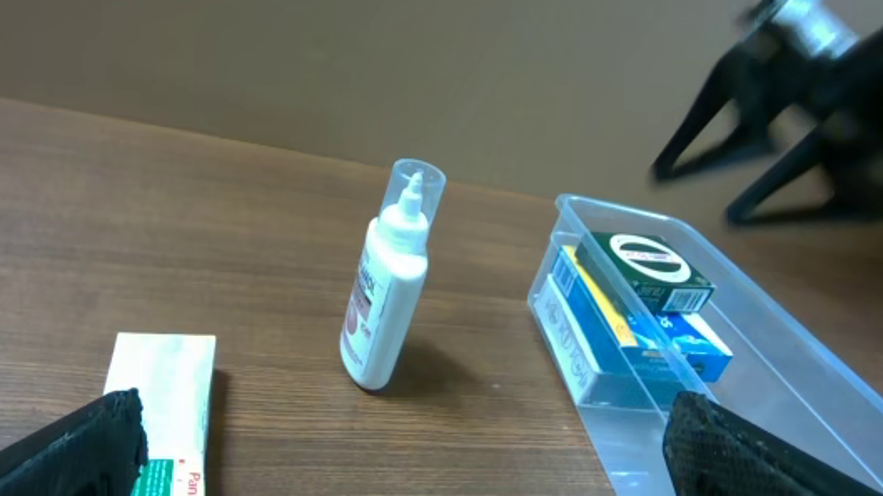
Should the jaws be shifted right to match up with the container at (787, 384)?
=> yes
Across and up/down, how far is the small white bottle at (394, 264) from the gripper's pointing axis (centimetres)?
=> Shift 0.7 centimetres to the left and 7.2 centimetres down.
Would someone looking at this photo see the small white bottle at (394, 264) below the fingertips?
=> No.
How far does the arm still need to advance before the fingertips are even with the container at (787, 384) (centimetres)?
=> About 19.7 centimetres along the axis.
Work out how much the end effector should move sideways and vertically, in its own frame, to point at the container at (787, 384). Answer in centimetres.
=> The in-plane displacement from the gripper axis to the container at (787, 384) amounts to 24.5 centimetres to the right and 17.3 centimetres down.
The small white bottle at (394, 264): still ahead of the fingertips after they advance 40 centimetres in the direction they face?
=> no
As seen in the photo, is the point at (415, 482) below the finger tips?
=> Yes.
